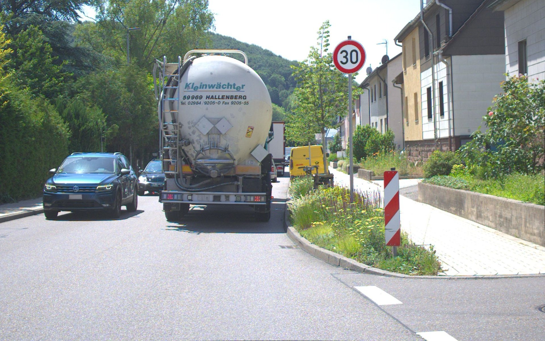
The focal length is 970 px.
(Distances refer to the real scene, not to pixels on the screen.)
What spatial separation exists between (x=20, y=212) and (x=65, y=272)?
39.4 ft

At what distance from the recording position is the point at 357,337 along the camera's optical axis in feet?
26.4

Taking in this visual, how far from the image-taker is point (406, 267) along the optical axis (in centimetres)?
1261

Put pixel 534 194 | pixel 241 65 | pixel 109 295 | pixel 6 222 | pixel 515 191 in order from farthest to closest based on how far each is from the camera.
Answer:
1. pixel 6 222
2. pixel 241 65
3. pixel 515 191
4. pixel 534 194
5. pixel 109 295

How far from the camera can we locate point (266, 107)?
68.4ft

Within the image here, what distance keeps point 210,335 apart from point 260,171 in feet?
42.4

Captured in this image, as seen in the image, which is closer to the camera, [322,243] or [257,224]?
[322,243]

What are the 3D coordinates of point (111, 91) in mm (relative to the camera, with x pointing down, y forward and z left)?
(-3935, 50696, 8301)

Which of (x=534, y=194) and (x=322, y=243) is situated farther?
(x=534, y=194)

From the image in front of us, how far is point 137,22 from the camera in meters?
62.9

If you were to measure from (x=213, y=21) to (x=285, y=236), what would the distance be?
5175 centimetres

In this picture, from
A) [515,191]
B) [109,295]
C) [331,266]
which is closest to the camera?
[109,295]

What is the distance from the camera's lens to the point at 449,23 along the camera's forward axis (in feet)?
130

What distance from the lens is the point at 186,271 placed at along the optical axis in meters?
13.1

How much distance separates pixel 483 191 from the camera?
20947 millimetres

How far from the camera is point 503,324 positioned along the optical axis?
28.2 ft

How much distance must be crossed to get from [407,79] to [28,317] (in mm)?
46637

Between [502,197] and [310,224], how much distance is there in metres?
3.68

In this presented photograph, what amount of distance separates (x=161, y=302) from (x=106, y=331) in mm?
1739

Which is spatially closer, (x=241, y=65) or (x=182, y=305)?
(x=182, y=305)

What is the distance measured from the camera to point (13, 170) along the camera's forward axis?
28337 mm

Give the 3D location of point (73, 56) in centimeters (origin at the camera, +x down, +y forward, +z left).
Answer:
(-631, 5615, 1138)

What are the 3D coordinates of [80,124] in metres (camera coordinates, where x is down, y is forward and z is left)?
(-1.84, 42.43, 8.31)
